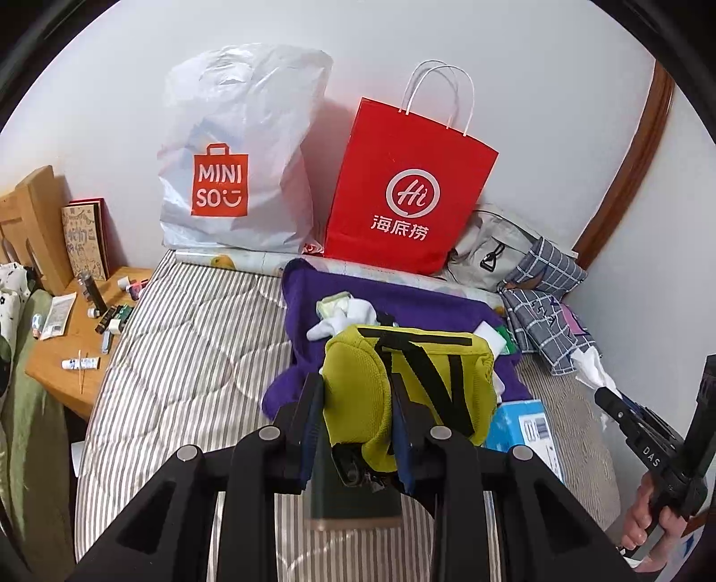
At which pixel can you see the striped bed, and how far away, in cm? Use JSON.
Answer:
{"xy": [188, 358], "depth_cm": 28.9}

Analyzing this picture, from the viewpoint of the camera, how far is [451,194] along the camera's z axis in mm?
388

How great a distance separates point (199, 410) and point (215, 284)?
19.4 centimetres

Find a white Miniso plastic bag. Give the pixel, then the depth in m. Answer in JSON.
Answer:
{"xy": [237, 157], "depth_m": 0.281}

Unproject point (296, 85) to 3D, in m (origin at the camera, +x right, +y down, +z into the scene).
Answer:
(-0.070, -0.273, 0.245)

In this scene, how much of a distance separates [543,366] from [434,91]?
0.557 m

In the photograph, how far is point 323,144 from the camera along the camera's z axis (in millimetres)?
416

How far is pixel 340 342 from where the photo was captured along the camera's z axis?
119mm

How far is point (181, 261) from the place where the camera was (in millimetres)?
372

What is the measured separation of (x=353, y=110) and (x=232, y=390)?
0.455 m

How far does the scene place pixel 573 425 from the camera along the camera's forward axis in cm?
36.9

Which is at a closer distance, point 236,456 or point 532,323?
point 236,456

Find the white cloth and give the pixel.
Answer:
(591, 367)

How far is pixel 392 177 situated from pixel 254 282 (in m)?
0.260

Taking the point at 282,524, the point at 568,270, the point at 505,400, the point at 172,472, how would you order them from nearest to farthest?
the point at 172,472 < the point at 282,524 < the point at 505,400 < the point at 568,270

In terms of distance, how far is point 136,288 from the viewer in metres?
0.501

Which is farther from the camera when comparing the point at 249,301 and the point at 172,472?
the point at 249,301

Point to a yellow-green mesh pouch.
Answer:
(358, 394)

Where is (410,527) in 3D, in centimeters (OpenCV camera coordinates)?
(6.1, 23.2, 22.4)

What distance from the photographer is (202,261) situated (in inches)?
14.70

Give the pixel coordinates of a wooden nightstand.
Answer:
(85, 349)

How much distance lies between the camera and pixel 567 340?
1.491ft
